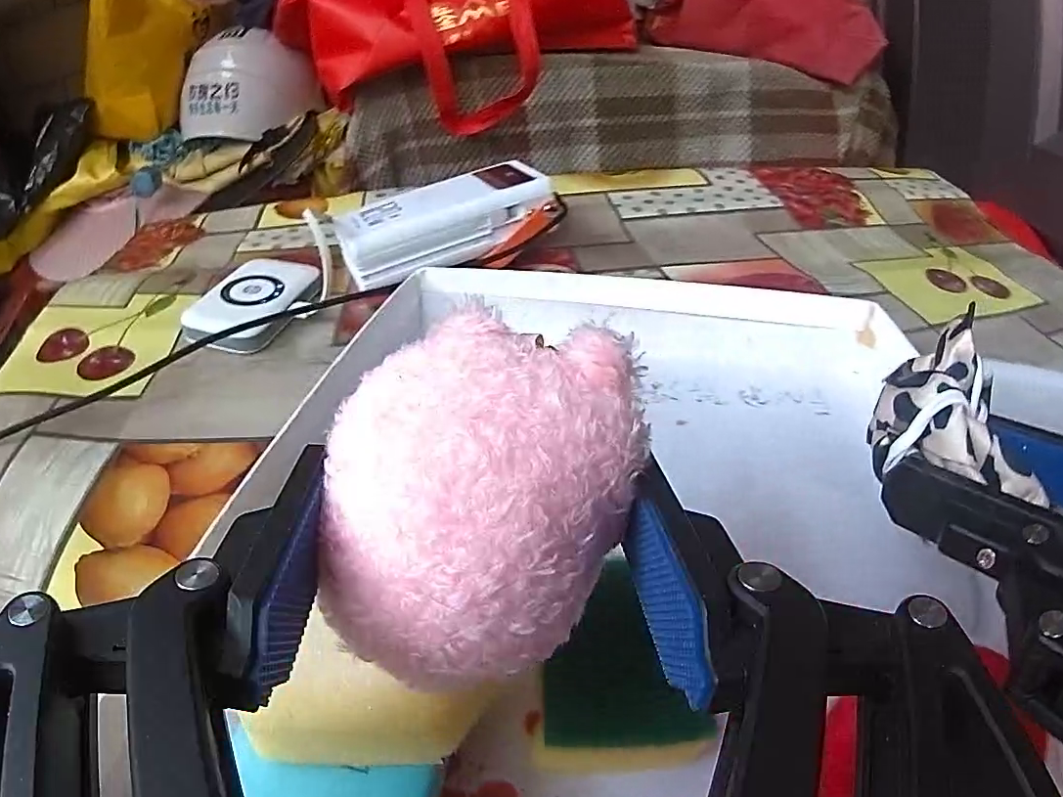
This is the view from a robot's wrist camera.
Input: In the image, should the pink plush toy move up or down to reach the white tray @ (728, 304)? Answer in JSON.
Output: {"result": "up"}
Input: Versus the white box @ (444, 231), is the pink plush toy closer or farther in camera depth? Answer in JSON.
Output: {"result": "closer"}
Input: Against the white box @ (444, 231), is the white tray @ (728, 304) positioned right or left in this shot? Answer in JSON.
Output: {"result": "right"}
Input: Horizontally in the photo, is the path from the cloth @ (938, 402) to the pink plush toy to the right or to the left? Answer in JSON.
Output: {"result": "left"}
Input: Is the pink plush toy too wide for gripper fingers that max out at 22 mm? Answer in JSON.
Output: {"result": true}
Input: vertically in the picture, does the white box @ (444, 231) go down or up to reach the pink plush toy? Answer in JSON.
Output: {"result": "down"}
